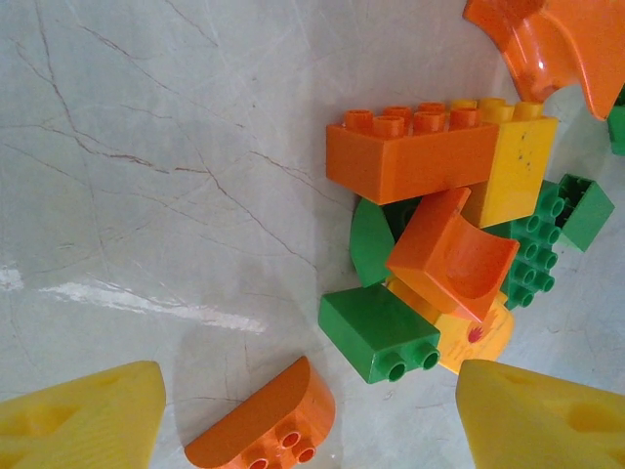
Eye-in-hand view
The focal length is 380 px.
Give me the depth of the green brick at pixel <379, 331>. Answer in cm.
14.2 cm

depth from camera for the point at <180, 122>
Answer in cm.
11.0 cm

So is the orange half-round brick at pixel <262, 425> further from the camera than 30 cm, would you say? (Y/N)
N

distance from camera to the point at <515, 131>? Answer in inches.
5.1 in

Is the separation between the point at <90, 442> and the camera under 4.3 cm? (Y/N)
N

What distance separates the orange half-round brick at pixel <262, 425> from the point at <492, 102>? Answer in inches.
6.2 in

